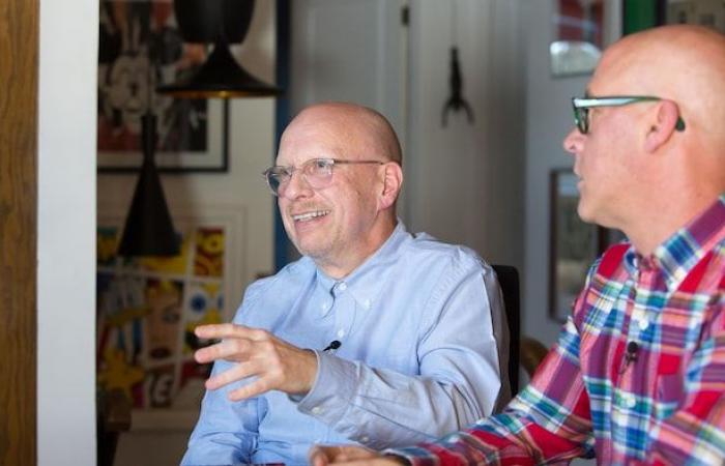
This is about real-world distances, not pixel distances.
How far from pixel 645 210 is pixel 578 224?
290 cm

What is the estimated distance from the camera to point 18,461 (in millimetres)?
2691

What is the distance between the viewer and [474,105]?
205 inches

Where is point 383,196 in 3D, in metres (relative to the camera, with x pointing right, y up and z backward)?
(0.04, 0.07, -2.40)

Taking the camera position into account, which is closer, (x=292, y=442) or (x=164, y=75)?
(x=292, y=442)

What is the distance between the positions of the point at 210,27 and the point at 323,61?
45.2 inches

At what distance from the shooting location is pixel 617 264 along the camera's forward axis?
1.80 metres

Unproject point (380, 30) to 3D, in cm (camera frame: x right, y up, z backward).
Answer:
(8, 85, -526)

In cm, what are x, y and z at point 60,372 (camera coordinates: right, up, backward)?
(-65, -30, -269)

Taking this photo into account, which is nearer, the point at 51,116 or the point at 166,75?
the point at 51,116

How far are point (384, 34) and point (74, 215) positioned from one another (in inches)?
110

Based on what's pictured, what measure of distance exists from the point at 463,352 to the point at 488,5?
130 inches

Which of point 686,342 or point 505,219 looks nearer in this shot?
point 686,342

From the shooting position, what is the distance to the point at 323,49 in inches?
210

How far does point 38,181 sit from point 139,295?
226 centimetres

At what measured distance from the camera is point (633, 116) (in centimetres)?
161

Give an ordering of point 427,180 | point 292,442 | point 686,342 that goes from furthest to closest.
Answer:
point 427,180
point 292,442
point 686,342

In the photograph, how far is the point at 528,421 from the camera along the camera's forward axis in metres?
1.85

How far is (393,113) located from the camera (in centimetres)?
525

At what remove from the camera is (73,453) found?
2707mm

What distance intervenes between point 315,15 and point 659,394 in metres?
3.93

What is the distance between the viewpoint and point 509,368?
2496mm

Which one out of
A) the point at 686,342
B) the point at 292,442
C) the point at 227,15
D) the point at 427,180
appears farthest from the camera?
the point at 427,180
